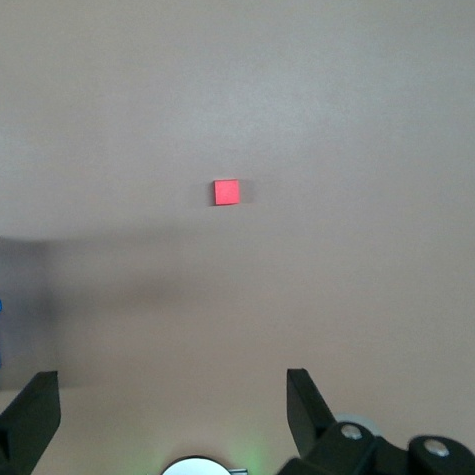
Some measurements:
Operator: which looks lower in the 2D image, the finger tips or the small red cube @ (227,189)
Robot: The finger tips are lower in the 2D image.
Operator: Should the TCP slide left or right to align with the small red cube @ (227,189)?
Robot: Compared with the jaws, the small red cube @ (227,189) is off to the right.
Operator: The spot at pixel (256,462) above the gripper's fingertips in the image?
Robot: No.
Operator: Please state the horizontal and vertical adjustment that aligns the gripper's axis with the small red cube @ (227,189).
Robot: To center the small red cube @ (227,189) on the tool axis, the gripper moves 0.057 metres to the right and 0.081 metres up.
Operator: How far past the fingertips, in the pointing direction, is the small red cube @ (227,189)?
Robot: The approach depth from the fingertips to the small red cube @ (227,189) is about 0.429 metres.
